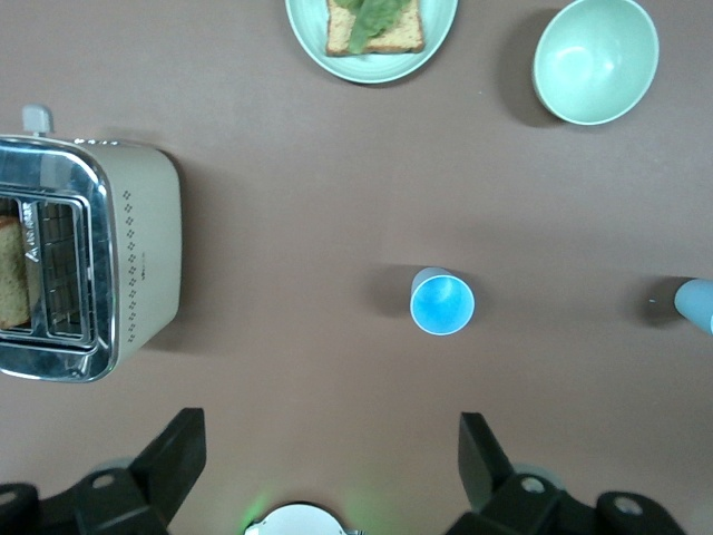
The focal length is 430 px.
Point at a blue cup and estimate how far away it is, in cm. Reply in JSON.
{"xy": [441, 300], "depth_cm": 58.9}
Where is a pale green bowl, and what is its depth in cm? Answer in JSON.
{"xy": [595, 61], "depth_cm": 51.6}
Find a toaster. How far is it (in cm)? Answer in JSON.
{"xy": [95, 203], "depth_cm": 40.5}
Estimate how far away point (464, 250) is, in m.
0.593
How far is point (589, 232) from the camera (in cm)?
58.3
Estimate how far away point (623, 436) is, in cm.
66.2
